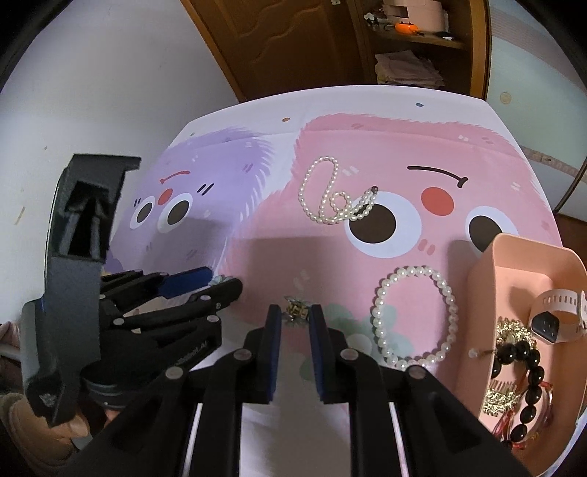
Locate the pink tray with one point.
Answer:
(488, 268)

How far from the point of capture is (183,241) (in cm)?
24.4

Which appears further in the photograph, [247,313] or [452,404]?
[247,313]

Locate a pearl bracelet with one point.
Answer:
(416, 317)

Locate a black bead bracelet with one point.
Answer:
[533, 395]

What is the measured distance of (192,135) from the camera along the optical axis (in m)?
0.393

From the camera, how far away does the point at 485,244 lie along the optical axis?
5.59 inches

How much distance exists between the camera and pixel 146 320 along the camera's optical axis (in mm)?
100

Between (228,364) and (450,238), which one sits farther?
(450,238)

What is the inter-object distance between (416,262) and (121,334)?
0.199 meters

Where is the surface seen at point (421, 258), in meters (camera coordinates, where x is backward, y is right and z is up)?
(-0.157, 0.101, -0.005)

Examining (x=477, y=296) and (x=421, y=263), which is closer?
(x=477, y=296)

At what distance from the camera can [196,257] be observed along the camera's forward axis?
0.226 meters

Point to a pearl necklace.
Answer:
(330, 198)

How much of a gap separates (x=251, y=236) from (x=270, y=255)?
0.100 ft

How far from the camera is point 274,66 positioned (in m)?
1.001

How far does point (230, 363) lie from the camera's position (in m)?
0.069

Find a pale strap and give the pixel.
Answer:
(556,300)

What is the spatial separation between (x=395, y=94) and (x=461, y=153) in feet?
0.552

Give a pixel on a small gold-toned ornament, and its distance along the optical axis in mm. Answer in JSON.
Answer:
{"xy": [296, 309], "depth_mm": 135}

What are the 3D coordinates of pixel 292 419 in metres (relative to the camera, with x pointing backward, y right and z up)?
(-0.130, -0.001, -0.120)

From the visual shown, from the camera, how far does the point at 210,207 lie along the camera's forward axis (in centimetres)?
25.5
